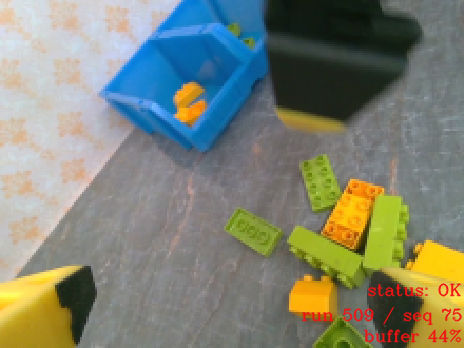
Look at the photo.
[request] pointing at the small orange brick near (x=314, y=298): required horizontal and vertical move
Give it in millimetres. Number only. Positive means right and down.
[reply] (65, 113)
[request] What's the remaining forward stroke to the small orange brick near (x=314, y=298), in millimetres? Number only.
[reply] 90
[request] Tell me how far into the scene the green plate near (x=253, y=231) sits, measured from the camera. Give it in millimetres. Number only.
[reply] 313
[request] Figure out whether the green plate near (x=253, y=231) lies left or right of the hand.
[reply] right
